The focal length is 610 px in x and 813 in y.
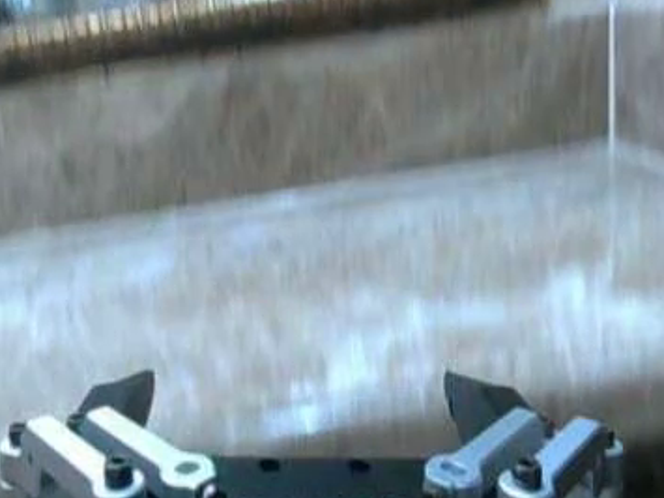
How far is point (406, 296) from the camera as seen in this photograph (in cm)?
43.7

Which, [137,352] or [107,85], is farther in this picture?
[107,85]

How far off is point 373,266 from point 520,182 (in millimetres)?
211

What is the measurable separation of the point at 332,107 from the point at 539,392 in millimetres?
392

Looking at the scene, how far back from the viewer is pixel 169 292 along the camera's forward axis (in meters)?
0.49

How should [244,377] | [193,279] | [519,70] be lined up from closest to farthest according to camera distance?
[244,377] → [193,279] → [519,70]

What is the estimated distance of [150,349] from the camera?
16.16 inches

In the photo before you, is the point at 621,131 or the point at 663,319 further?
the point at 621,131

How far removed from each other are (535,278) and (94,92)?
0.47m

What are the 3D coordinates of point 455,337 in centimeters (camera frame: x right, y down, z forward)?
(7.3, 4.0, 38.3)

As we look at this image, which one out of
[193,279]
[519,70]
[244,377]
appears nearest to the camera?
[244,377]

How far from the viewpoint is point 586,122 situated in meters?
0.69

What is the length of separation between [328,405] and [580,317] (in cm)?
16.3

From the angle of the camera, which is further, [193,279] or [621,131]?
[621,131]

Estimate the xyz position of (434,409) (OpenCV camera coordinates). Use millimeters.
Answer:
(53, 64, 339)

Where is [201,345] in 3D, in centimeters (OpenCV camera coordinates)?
(-9.0, 4.9, 41.0)

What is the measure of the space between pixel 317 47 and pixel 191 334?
1.070ft

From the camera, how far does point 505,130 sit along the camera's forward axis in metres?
0.69

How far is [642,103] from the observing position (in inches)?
25.56

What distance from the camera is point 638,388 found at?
34.2 cm

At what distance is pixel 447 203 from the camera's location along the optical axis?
0.60 metres

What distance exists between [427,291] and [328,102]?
0.912ft

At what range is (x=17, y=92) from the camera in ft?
2.08
